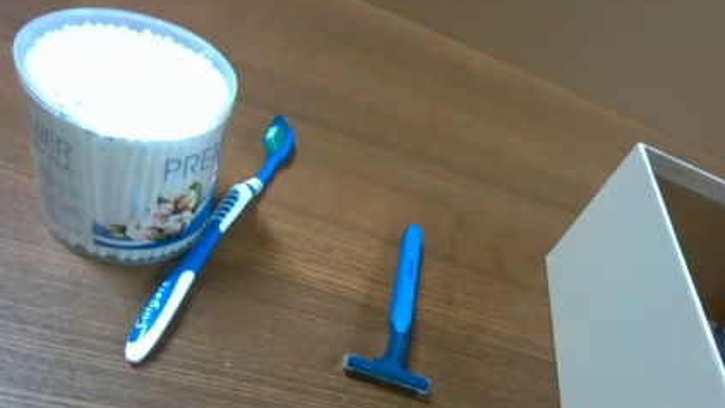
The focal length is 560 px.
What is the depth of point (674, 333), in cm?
23.6
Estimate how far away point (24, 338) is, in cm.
21.7
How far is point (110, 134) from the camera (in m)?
0.20
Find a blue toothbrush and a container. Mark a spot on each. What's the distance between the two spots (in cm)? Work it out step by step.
Blue toothbrush: pixel (163, 304), depth ≈ 24.1 cm
Container: pixel (125, 187), depth ≈ 22.2 cm
Offset across the image ≈ 4.8 cm
Depth offset = 24.1 - 22.2 = 1.9 cm
Distance = √(offset across the image² + depth offset²) = √(4.8² + 1.9²) = 5.2 cm
